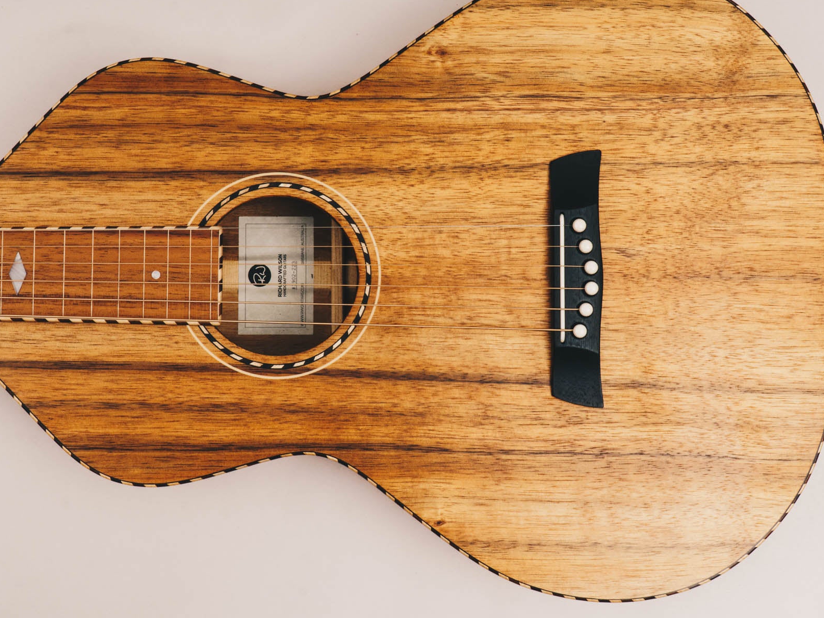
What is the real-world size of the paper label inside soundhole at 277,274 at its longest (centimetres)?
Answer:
Roughly 7.6 centimetres
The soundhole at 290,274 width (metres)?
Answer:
Roughly 0.102 metres
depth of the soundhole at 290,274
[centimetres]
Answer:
Roughly 43.1 centimetres
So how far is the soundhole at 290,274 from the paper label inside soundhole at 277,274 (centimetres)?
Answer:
Roughly 0.9 centimetres
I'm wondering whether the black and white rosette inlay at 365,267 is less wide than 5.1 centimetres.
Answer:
No
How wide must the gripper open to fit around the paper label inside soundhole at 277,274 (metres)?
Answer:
Roughly 0.048 metres
